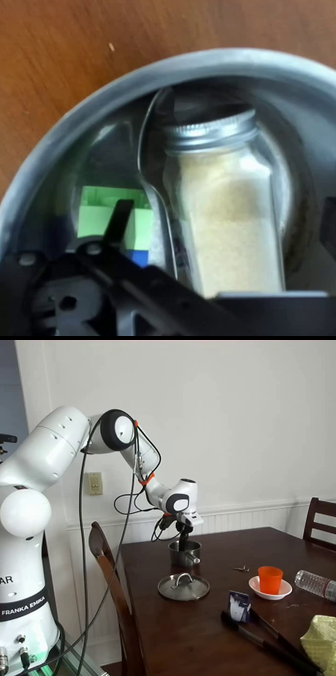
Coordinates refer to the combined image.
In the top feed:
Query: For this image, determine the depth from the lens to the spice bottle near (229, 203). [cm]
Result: 15.8 cm
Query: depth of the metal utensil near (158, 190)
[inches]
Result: 7.2 in
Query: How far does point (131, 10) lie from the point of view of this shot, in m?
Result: 0.175 m
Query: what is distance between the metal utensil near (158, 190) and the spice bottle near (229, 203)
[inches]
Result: 1.6 in
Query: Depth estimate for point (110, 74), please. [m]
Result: 0.180 m
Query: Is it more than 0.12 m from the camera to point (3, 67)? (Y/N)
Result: Y
